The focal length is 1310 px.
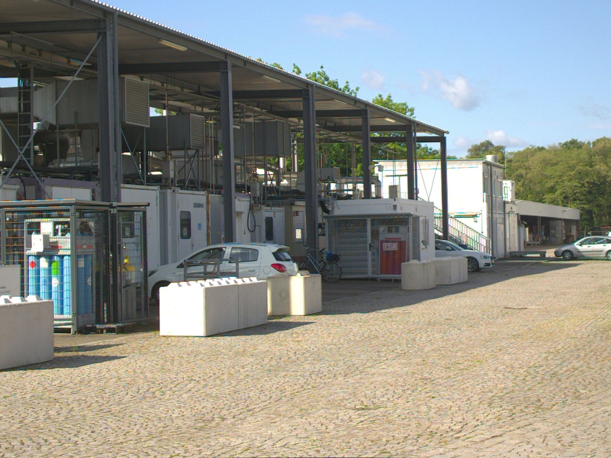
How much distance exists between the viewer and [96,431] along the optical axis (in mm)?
11273

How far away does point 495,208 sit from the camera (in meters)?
74.1

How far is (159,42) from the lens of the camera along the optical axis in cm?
3580

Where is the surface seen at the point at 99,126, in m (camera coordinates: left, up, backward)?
(5.80, 2.86, -36.82)

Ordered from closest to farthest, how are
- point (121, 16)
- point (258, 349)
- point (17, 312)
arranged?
1. point (17, 312)
2. point (258, 349)
3. point (121, 16)

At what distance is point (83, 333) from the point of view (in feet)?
72.8

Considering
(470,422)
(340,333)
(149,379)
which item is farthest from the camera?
(340,333)

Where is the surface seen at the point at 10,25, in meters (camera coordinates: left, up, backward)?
(6.96, 4.77, -30.92)

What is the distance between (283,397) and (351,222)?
3253 cm

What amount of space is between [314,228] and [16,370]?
34663mm

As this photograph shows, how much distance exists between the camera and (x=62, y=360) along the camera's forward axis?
57.0 feet

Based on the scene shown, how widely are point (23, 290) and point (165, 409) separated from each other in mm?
7058

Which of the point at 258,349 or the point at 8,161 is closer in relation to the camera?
the point at 258,349

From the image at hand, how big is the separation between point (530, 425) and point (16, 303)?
7625 mm

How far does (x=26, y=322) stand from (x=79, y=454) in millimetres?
6587

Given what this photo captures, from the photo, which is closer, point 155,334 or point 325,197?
point 155,334

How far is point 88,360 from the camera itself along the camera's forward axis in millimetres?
17537

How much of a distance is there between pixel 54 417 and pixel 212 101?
3417cm

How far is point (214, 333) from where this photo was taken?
21.3 metres

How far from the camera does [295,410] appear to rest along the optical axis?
12.7 m

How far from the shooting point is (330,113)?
174ft

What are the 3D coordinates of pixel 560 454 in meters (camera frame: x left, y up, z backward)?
(-1.84, -1.62, -9.46)

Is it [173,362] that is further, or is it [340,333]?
[340,333]
